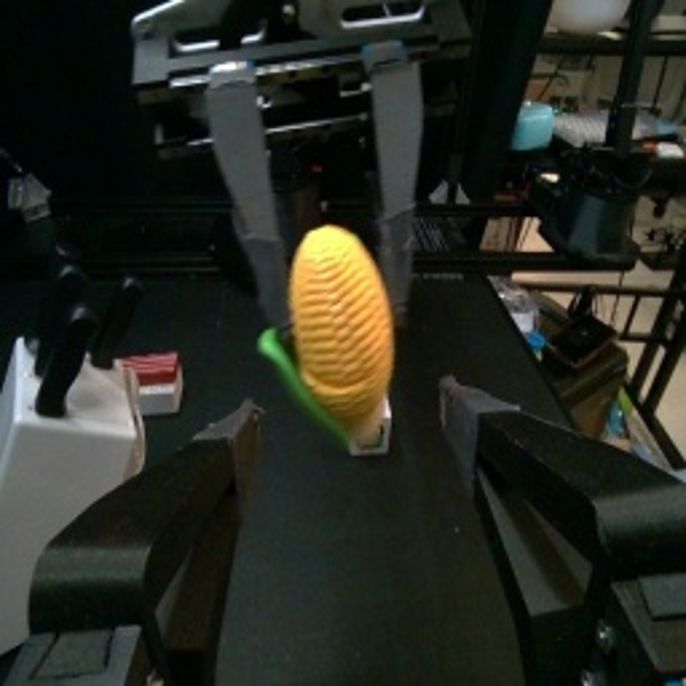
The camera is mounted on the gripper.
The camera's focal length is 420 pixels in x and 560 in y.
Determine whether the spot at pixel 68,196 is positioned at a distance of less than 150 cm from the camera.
Yes.
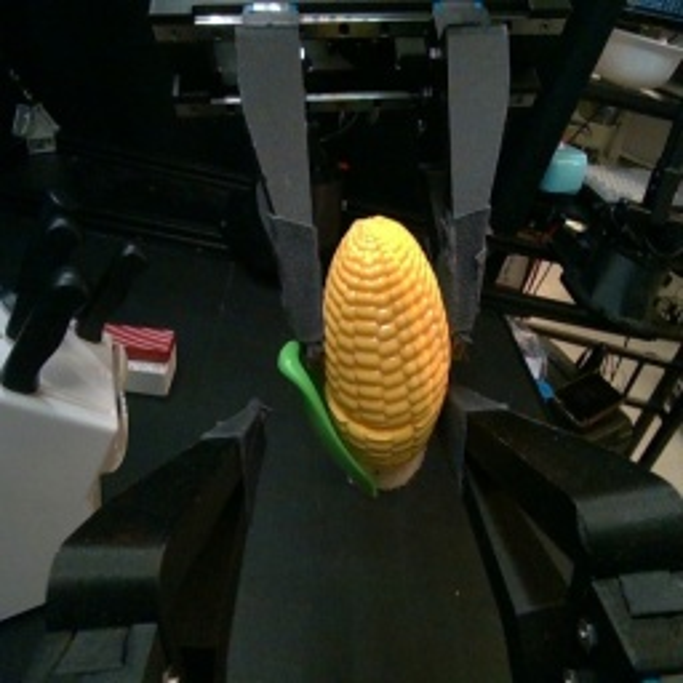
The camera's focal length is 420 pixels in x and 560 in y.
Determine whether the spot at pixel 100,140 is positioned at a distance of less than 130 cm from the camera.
Yes.
